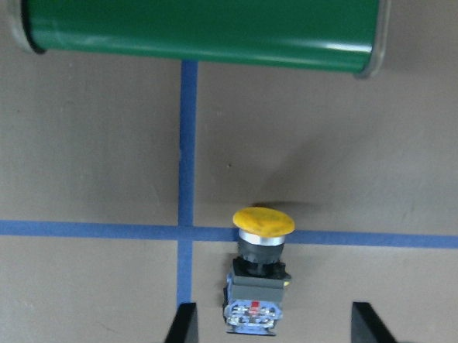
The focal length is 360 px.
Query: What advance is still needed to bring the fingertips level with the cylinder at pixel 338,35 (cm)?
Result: 1.1 centimetres
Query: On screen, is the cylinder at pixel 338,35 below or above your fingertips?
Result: Above
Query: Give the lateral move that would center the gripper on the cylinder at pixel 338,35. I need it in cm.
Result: Right 2.7 centimetres
